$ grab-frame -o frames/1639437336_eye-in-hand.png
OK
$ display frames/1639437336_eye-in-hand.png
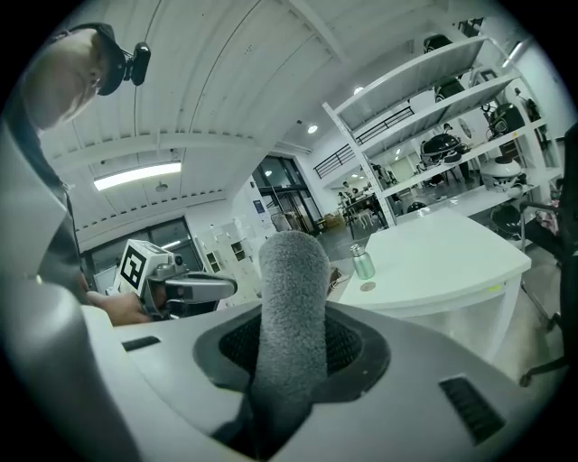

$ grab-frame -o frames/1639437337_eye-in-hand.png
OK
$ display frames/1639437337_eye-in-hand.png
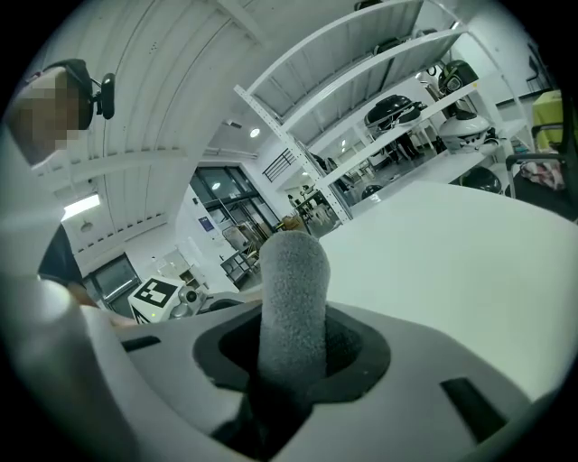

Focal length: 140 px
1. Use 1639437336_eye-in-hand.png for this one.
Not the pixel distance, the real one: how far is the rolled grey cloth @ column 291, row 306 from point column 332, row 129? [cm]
806.4 centimeters
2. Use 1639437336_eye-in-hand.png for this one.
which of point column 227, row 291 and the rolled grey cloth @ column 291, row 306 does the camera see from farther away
Point column 227, row 291
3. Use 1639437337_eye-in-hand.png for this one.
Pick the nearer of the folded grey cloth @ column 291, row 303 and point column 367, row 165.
The folded grey cloth @ column 291, row 303
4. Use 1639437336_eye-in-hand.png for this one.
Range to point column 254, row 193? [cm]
430.7 centimeters
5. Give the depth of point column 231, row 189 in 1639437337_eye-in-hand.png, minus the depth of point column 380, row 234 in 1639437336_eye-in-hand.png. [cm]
435.7 centimeters
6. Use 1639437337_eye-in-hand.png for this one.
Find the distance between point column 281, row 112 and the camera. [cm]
113.0 centimeters
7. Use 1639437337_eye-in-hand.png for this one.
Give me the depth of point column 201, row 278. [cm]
235.3 centimeters
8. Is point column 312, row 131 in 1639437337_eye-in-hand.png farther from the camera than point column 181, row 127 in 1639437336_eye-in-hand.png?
No
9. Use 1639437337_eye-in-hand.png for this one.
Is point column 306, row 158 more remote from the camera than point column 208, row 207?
No
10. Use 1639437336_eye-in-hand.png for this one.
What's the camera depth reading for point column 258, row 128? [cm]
199.9 centimeters
